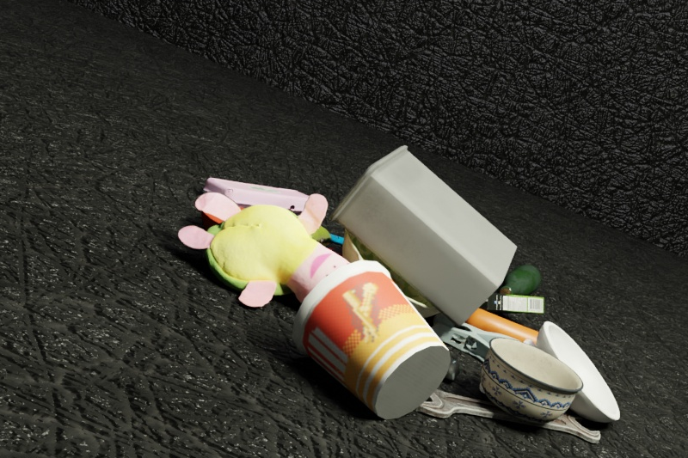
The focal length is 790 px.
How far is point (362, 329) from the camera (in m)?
0.739
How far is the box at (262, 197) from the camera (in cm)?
130.3
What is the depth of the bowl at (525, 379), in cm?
89.8
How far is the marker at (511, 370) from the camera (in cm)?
98.3
